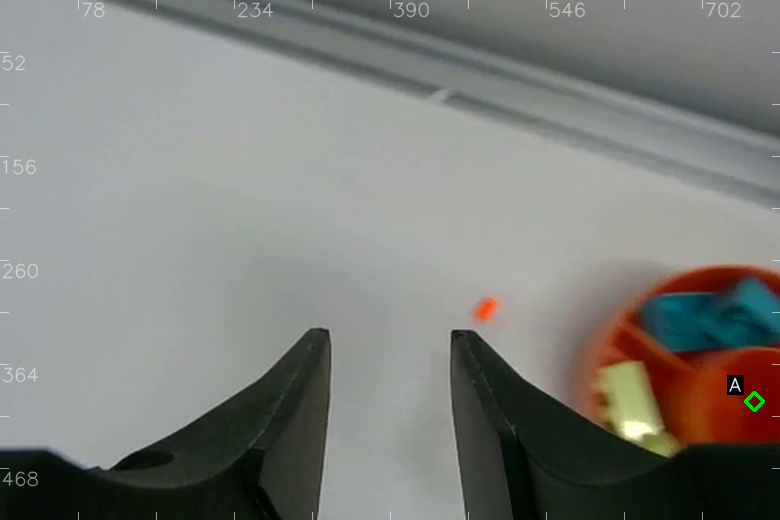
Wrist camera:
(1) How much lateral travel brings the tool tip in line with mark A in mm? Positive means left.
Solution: -191
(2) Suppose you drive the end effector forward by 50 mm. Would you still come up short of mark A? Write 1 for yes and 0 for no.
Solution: 1
